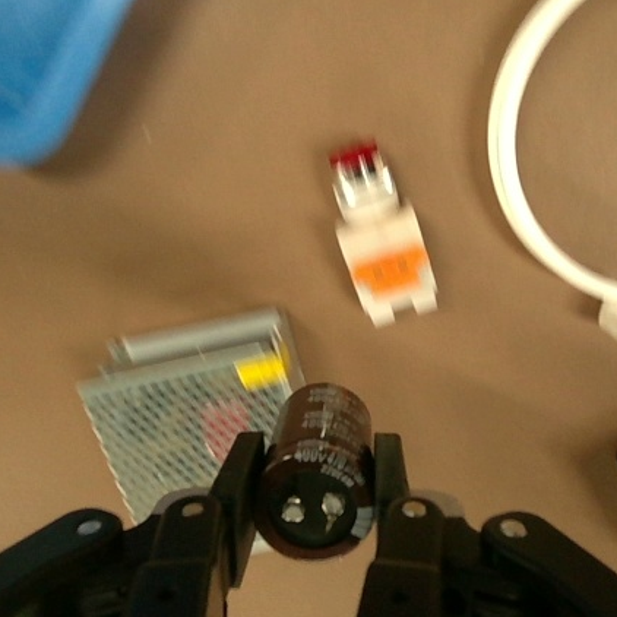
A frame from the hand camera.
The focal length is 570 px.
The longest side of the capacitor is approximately 2.0 inches.
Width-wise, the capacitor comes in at 1.1 inches.
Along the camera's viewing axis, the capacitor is 5.3 inches out.
